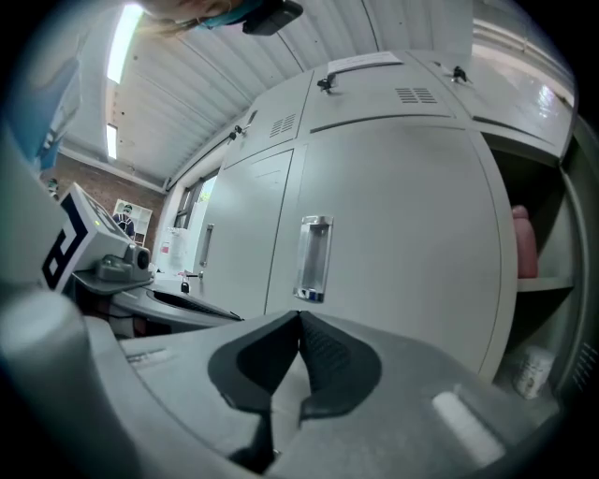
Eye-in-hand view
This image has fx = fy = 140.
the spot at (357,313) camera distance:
0.137 m
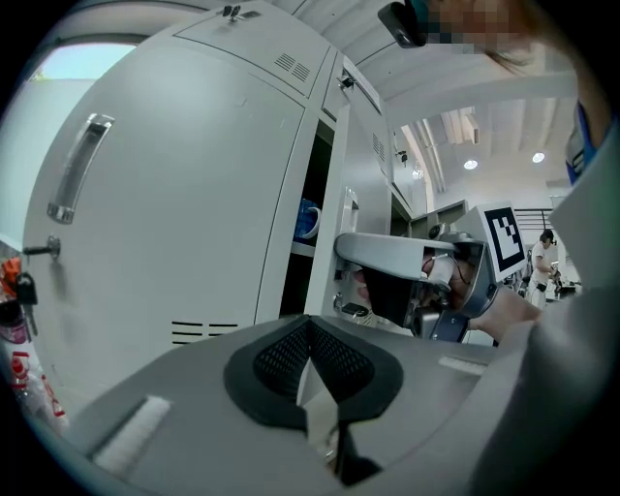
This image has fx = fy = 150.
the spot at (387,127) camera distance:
0.410 m
